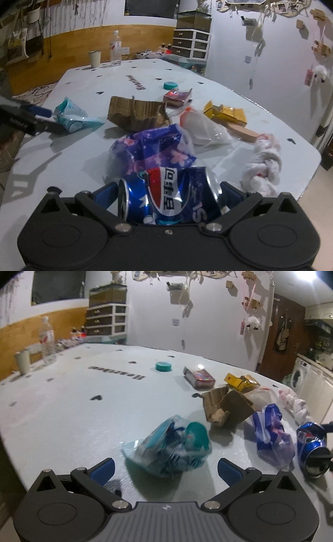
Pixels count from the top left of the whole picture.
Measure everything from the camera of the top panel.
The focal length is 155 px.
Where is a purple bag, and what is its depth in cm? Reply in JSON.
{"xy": [154, 146], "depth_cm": 20.4}
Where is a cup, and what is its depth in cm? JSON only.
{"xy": [95, 59], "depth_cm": 75.8}
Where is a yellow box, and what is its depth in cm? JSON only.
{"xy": [227, 114], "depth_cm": 31.2}
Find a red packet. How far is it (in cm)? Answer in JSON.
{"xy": [176, 97], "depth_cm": 38.0}
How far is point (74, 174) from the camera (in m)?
0.189
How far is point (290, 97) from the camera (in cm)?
72.3
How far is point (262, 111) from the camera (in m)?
0.437
